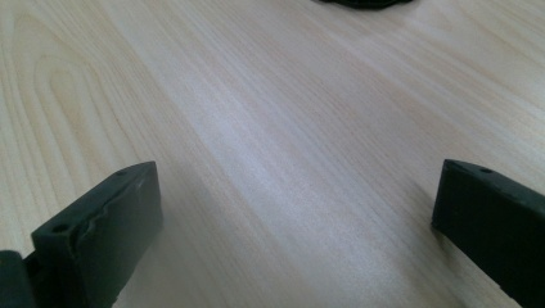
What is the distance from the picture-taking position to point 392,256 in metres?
0.091

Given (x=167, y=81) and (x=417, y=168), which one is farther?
(x=167, y=81)

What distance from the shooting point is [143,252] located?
3.06 inches

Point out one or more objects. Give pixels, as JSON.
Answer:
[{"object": "car", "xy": [366, 3]}]

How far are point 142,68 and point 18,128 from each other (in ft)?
0.182

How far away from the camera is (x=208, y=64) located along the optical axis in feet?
0.425

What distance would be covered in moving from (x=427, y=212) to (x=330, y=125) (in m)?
0.047

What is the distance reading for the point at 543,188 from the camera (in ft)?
0.331

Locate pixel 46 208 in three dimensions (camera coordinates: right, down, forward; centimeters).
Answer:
(-8.1, 2.0, 10.0)

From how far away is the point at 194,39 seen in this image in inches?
5.40

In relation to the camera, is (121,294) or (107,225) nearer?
(107,225)

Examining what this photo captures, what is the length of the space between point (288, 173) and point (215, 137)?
0.107 ft

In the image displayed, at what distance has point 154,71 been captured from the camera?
0.420 feet

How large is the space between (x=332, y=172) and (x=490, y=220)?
0.161ft

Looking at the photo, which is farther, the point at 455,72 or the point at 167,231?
the point at 455,72

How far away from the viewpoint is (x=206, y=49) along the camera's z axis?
13.4cm

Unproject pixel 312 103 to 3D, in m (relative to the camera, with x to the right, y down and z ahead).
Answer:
(0.017, -0.021, 0.119)

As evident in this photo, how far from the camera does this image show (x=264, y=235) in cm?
9.5
